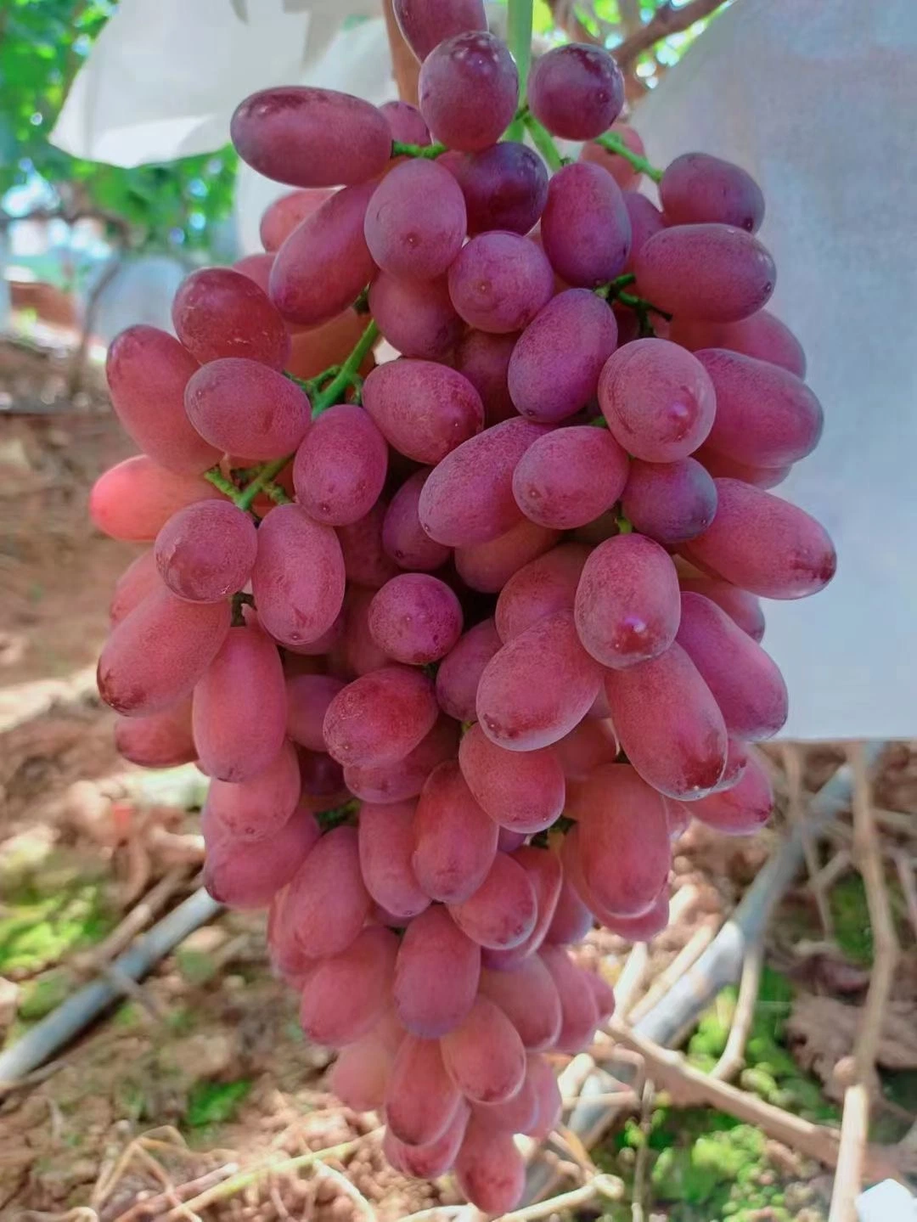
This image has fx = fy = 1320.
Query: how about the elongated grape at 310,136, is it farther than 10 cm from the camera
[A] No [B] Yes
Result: [B]
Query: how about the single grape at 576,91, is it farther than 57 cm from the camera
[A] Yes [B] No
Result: [B]
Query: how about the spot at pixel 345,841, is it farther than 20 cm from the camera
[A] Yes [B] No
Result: [A]
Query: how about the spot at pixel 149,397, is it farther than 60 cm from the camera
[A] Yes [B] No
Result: [B]
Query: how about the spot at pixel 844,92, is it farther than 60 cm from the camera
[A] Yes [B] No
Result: [B]
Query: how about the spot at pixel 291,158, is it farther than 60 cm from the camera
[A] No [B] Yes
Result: [A]
